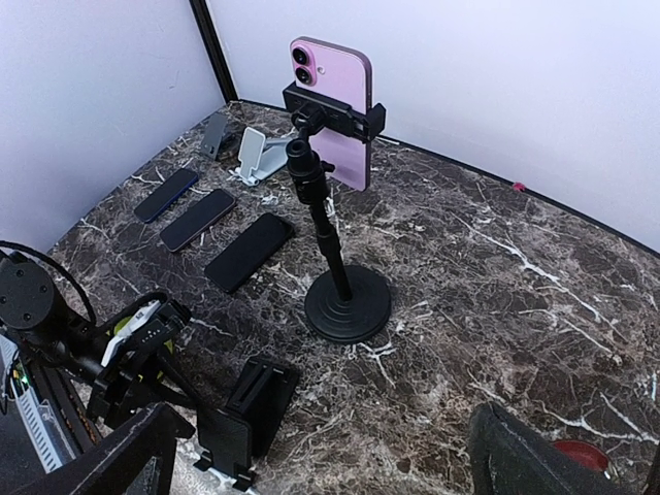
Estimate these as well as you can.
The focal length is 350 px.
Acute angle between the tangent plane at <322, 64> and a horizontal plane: 89°
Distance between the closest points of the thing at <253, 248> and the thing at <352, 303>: 9.7 cm
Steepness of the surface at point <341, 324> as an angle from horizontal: 4°
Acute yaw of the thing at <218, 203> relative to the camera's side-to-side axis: 44°
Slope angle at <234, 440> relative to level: 49°
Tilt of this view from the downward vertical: 40°
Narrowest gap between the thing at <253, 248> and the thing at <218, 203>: 6.8 cm
